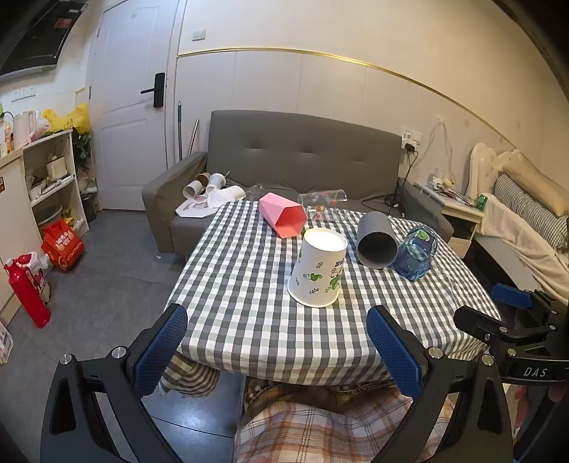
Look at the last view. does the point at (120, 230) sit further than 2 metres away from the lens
No

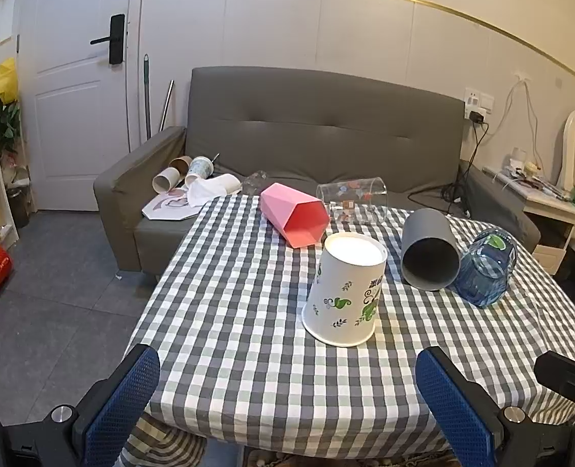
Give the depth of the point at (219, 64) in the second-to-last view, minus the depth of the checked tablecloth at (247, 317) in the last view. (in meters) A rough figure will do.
0.68 metres

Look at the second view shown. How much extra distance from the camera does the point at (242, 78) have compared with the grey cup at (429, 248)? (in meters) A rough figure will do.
0.74 metres

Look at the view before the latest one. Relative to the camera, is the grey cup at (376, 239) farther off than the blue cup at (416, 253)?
Yes

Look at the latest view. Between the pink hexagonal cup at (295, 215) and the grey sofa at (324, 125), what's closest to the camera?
The pink hexagonal cup

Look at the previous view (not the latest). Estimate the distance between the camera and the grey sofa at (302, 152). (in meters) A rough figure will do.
1.14 metres

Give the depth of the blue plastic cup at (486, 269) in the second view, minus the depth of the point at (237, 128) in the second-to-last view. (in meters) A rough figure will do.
-0.81 metres

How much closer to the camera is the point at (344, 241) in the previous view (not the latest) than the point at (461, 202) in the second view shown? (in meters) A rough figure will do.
0.89 metres

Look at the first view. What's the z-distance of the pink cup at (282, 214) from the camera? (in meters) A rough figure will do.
0.38 metres

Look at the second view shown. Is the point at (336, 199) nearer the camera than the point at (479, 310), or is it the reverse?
The point at (479, 310)

